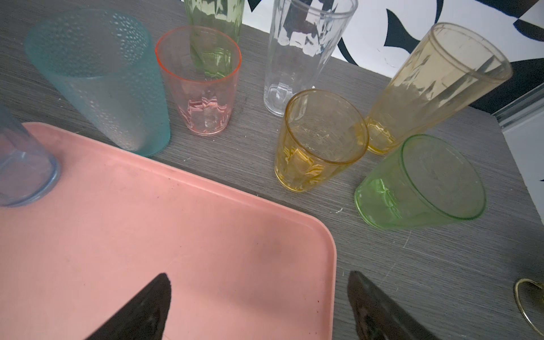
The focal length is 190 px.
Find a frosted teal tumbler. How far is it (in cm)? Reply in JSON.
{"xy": [89, 48], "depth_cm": 17.1}
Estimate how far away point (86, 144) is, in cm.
21.8
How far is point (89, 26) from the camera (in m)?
0.162
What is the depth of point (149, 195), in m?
0.210
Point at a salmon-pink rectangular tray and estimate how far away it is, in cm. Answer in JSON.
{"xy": [131, 218], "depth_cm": 19.7}
